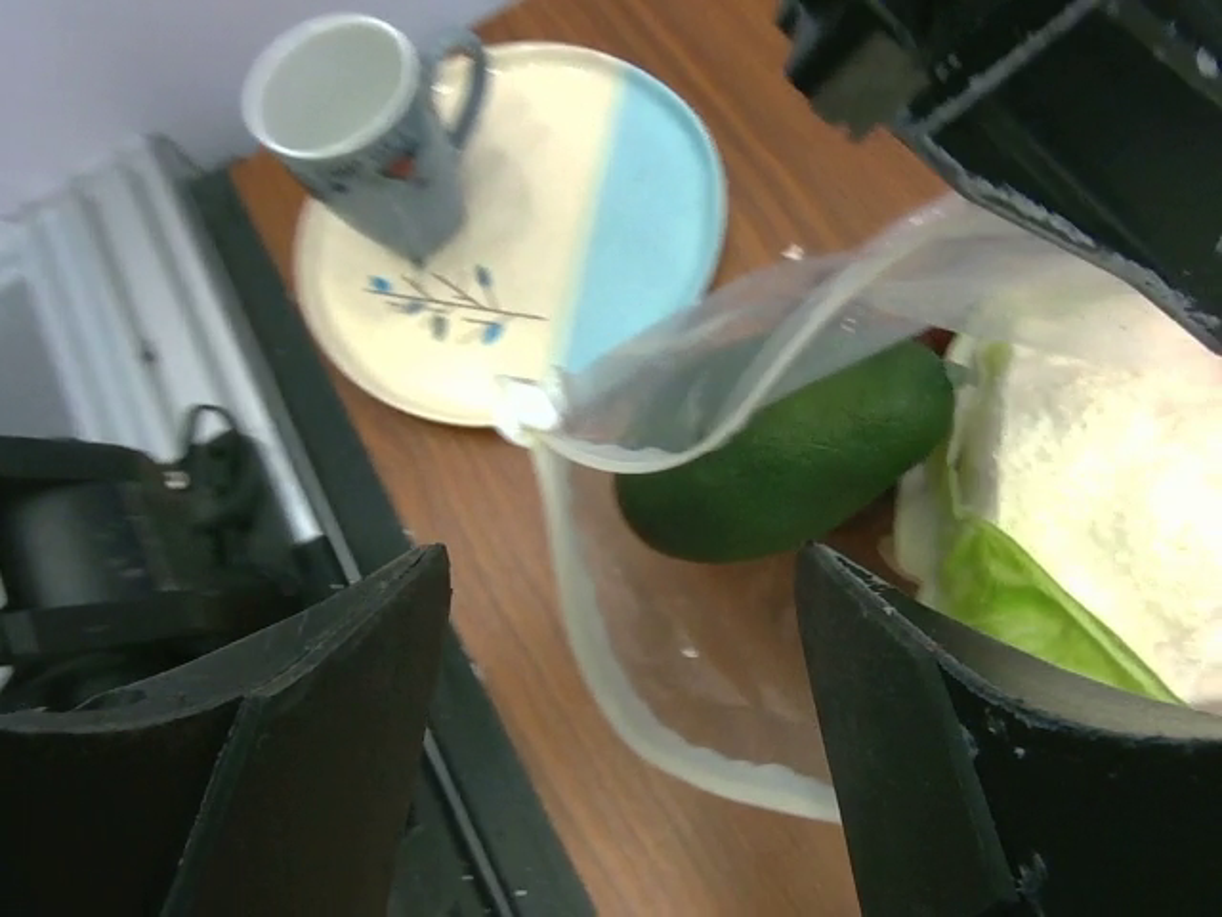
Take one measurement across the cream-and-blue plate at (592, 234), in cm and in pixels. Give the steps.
Actual size: about 20.6 cm
Edges: (353, 379), (680, 100)
Apparent size = sqrt((680 - 353)^2 + (379 - 100)^2) = 430 px
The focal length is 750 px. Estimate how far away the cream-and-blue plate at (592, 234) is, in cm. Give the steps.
Depth = focal length * actual size / apparent size = 750 * 20.6 / 430 = 35.9 cm
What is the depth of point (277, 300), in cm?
38.4
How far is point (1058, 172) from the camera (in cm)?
9.8
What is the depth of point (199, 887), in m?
0.067
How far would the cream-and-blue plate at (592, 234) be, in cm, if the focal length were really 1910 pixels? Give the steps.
Depth = focal length * actual size / apparent size = 1910 * 20.6 / 430 = 91.5 cm
